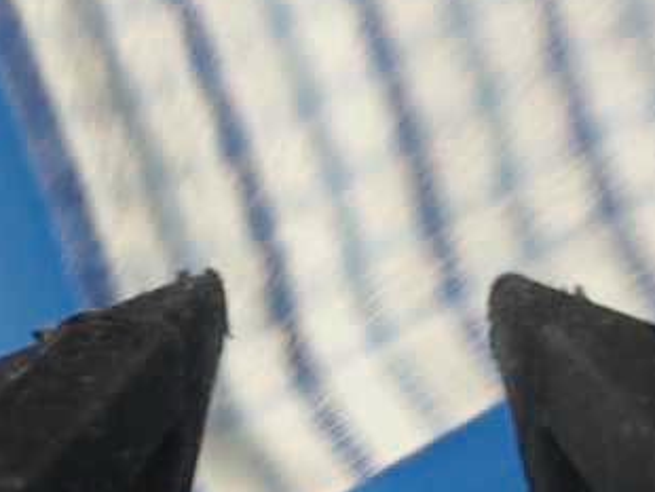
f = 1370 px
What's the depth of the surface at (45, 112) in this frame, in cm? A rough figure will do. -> 22 cm
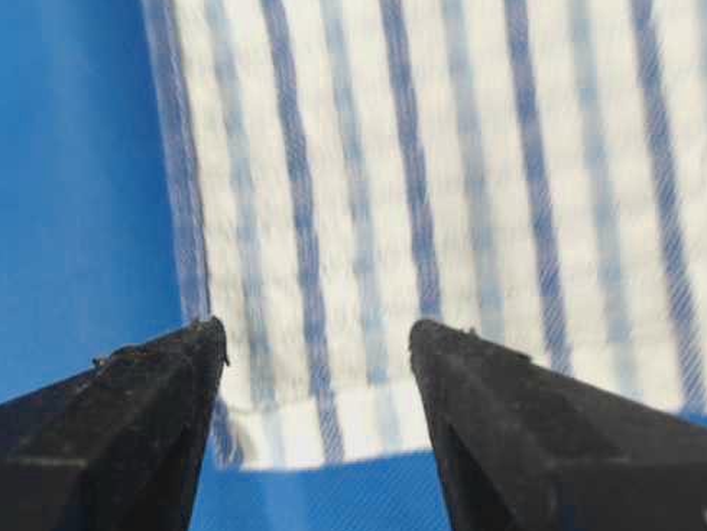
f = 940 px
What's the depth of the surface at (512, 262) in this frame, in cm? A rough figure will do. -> 22 cm
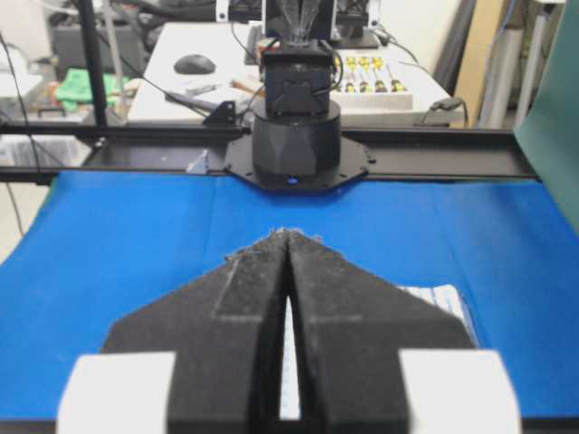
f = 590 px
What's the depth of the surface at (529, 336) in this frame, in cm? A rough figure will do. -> 55 cm
